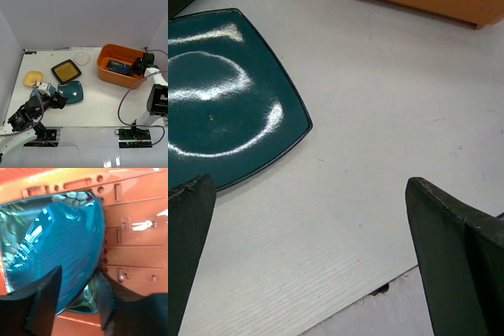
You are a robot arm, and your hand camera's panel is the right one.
Looking at the image, how far left or right of the fingertips is the teal square @ (198,97)?
(a) left 12.0 centimetres
(b) right 12.0 centimetres
-> a
How far away along the pointing direction is the teal square @ (198,97) from the gripper fingertips?
(a) 18.0 centimetres
(b) 26.0 centimetres
-> a
